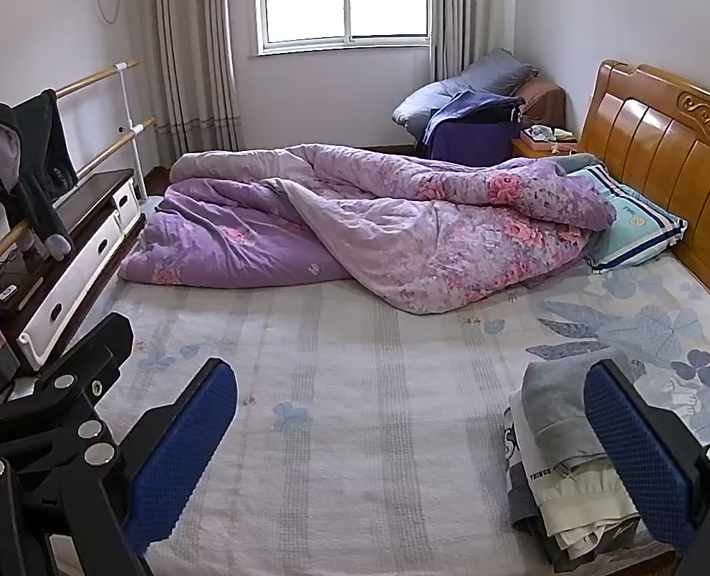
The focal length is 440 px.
Depth estimate for the bed located at 350,463, please. -> 2.8 ft.
Checking: how far is the bed located at 350,463 from pixel 319,91? -> 10.4 ft.
Please tell me the depth of pixel 658,143 as seen from the camera. -> 4.5 ft.
What depth does the camera see pixel 89,96 at? -> 8.1 ft.
I'm trying to figure out if pixel 107,80 or pixel 289,328 is closer to the camera. Which? -> Pixel 289,328.
Is the camera closer to pixel 146,205 than to pixel 319,91? True or false? -> True.
What is the distance between the camera and pixel 74,174? -> 6.2 ft.
